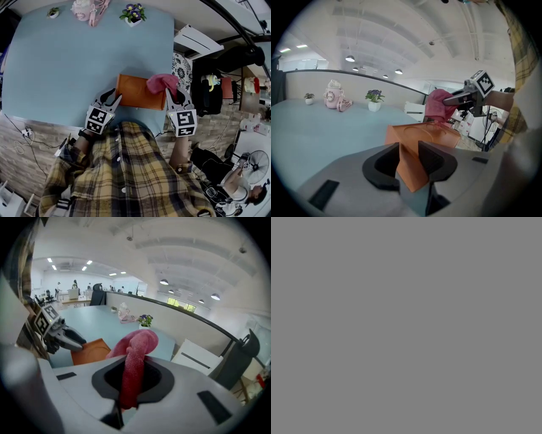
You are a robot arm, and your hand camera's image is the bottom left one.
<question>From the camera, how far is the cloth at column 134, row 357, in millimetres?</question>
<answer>74 mm or so.</answer>
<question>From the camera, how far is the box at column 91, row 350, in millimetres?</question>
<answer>199 mm or so.</answer>
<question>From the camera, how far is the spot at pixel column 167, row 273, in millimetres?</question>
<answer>3587 mm or so.</answer>
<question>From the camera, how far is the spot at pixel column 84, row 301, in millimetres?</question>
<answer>1220 mm or so.</answer>
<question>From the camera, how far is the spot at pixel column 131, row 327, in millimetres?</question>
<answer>572 mm or so.</answer>
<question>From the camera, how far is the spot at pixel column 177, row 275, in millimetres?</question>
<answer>3174 mm or so.</answer>
